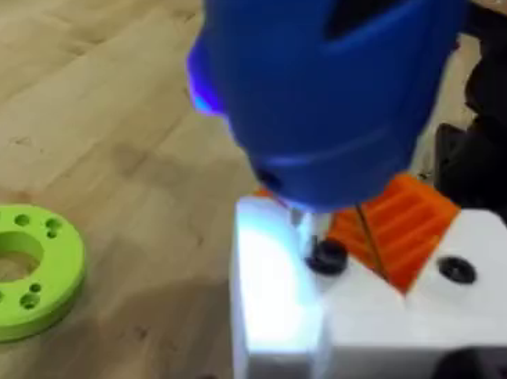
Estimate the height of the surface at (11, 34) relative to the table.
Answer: 0 millimetres
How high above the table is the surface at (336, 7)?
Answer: 253 millimetres
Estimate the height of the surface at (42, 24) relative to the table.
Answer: 0 millimetres
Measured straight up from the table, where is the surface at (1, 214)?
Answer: 20 millimetres
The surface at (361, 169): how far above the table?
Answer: 224 millimetres
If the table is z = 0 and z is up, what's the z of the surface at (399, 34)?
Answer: 251 millimetres
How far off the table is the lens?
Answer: 278 millimetres
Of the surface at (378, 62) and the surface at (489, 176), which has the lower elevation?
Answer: The surface at (489, 176)
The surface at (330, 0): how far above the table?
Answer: 254 millimetres
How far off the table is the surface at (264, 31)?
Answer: 246 millimetres
